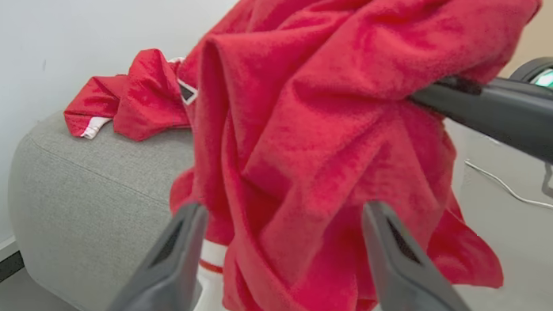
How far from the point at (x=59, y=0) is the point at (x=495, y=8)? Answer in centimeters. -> 66.7
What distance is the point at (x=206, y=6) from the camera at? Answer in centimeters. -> 95.9
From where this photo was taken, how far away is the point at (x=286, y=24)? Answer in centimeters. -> 14.0
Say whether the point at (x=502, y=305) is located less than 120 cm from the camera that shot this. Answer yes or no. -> Yes
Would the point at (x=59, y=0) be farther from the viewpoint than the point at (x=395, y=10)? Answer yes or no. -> Yes
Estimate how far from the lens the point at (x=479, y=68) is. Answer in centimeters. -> 14.5
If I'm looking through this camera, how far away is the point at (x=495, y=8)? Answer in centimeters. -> 12.7
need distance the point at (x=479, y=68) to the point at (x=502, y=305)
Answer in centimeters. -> 82.8
